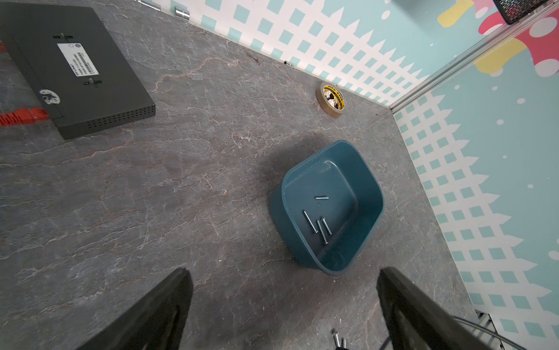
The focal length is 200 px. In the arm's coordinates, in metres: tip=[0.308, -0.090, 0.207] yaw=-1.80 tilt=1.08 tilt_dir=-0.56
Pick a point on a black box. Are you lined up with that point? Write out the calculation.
Black box: at (88, 88)
Where the gripper would land if lowered straight down: (201, 286)
Gap right in the image ≈ -0.171 m
Gap up in the image ≈ 0.189 m
Image right, in the arm's axes = (cos(yaw), sin(yaw)) = (cos(-1.80), sin(-1.80)) = (-0.227, -0.974)
Image up, in the arm's axes = (-sin(yaw), cos(yaw)) = (0.974, -0.227)
Move = gap right × image right + gap up × image up = -0.171 × (-0.227, -0.974) + 0.189 × (0.974, -0.227) = (0.223, 0.124) m
Goal = tip + move = (0.308, -0.090) + (0.223, 0.124) = (0.531, 0.034) m
Length of the move = √(0.223² + 0.124²) = 0.255 m
Lined up (within 0.02 m)? 0.255 ≥ 0.02, so no
